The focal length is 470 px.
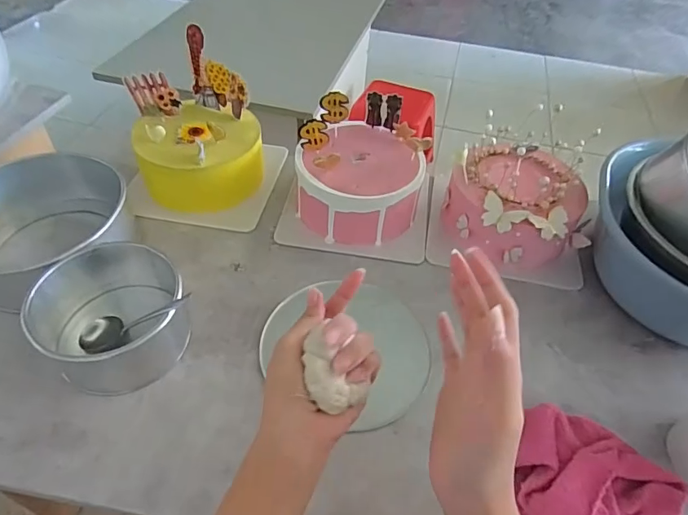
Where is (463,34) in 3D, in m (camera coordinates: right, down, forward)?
(0.585, -1.091, 2.280)

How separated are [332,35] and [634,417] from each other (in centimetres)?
87.6

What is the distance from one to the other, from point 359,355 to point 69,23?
228.8cm

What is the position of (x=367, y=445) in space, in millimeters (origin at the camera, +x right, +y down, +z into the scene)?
(24, 192, 475)

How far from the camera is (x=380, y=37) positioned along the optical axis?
2268 mm

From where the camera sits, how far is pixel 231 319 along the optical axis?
552 millimetres

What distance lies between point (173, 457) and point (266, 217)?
0.34 m

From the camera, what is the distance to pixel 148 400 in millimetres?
480

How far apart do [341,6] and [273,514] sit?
0.98 meters

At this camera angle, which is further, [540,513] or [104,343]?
[104,343]

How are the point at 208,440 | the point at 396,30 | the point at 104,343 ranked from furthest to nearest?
the point at 396,30, the point at 104,343, the point at 208,440

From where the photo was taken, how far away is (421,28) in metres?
2.31

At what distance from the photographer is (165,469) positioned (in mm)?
434

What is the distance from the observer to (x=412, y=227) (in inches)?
26.38

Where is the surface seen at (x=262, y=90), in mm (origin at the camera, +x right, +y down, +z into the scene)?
(-169, -348, 973)

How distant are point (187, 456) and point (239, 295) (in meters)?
0.20

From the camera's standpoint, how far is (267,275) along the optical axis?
0.60 m

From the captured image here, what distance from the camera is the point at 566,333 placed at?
1.805 feet

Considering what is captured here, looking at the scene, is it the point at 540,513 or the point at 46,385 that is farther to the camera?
the point at 46,385

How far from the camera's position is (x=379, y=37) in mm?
2261

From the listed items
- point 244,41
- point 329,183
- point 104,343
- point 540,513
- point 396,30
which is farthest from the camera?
point 396,30

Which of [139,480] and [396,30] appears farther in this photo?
[396,30]

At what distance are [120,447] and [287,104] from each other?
0.76m
